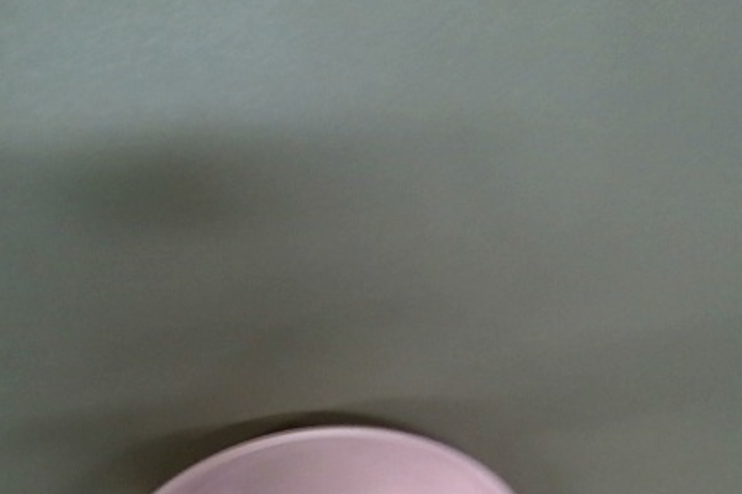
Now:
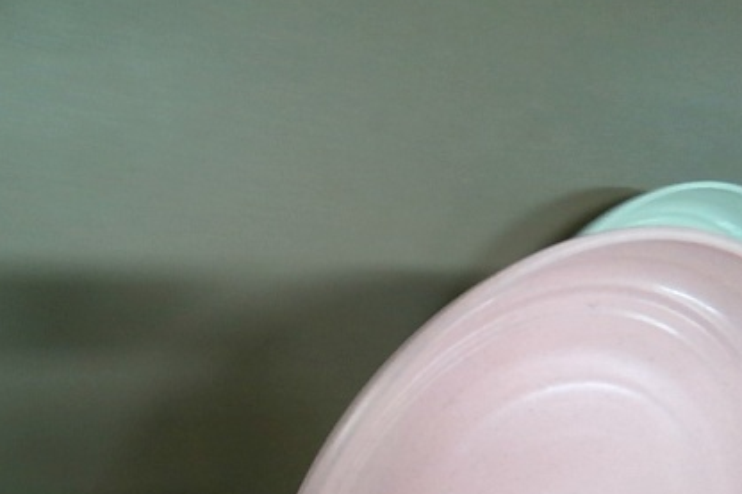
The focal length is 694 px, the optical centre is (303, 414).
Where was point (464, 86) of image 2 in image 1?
out of view
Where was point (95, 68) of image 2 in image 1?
out of view
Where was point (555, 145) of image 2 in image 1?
out of view
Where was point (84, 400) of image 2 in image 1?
out of view
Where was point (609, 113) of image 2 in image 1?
out of view
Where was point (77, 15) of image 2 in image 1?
out of view
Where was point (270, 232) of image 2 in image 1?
out of view
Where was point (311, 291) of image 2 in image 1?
out of view
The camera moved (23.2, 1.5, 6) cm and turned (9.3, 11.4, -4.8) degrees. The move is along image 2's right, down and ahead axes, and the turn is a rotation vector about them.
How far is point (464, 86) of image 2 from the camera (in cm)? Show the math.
Same point in image 1: out of view, so can't triangulate
Depth by eye ≈ 27.3 cm
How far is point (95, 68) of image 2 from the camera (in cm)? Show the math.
Same point in image 1: out of view, so can't triangulate
Depth by eye ≈ 23.3 cm
